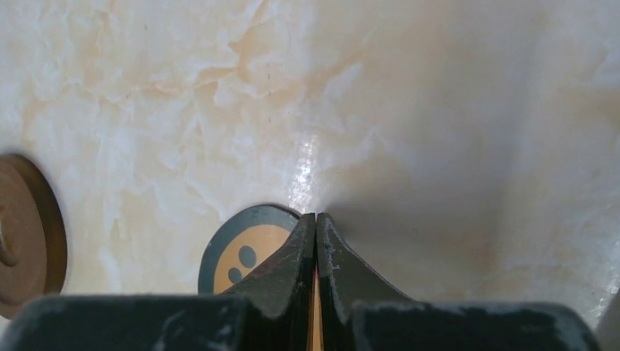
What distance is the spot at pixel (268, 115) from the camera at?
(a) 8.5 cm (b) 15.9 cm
(b)
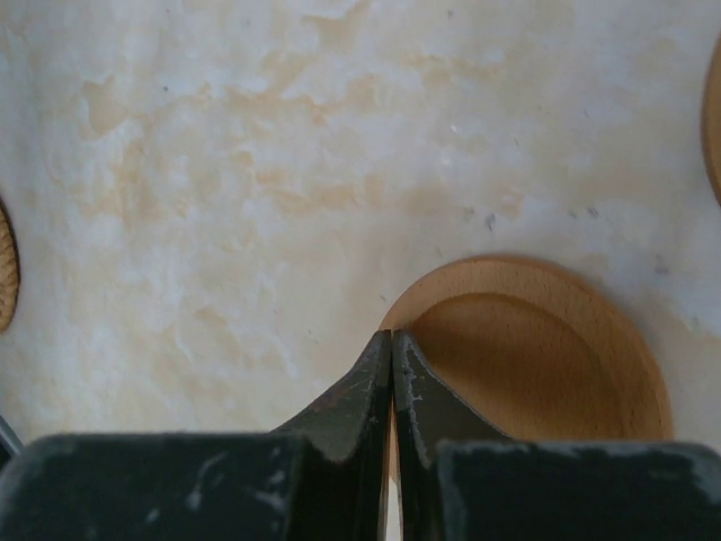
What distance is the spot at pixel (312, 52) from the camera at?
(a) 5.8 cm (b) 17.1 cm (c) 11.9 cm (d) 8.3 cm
(b)
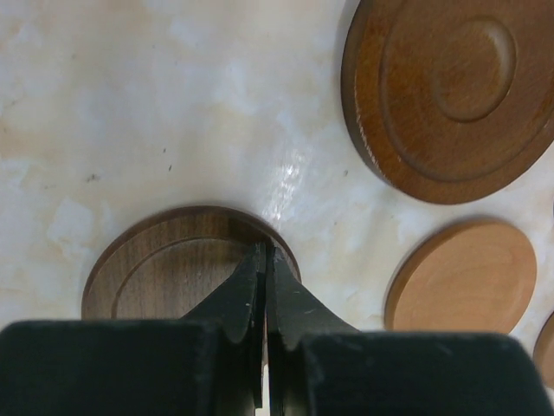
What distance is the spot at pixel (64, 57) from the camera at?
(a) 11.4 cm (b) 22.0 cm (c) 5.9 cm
(a)
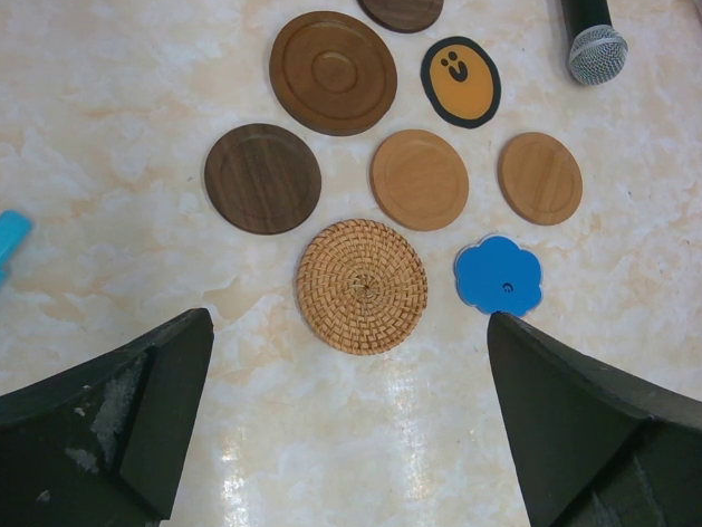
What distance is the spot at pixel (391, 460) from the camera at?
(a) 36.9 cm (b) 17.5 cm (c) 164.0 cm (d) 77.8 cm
(a)
